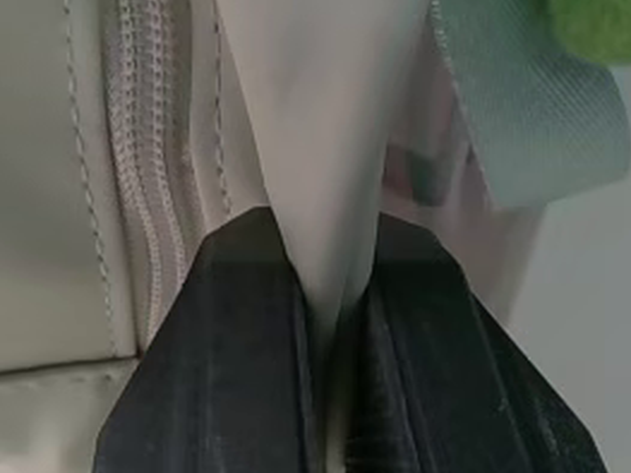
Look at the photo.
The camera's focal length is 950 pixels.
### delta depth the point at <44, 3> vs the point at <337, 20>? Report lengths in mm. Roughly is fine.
24mm

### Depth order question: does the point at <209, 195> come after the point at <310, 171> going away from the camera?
Yes

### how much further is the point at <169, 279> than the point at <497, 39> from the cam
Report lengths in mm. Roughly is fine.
21mm

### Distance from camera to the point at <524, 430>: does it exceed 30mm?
Yes

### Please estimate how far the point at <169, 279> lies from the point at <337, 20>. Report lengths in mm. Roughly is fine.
54mm

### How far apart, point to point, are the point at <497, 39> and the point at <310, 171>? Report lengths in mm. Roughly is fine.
32mm

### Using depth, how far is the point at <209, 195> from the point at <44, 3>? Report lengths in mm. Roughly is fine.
28mm

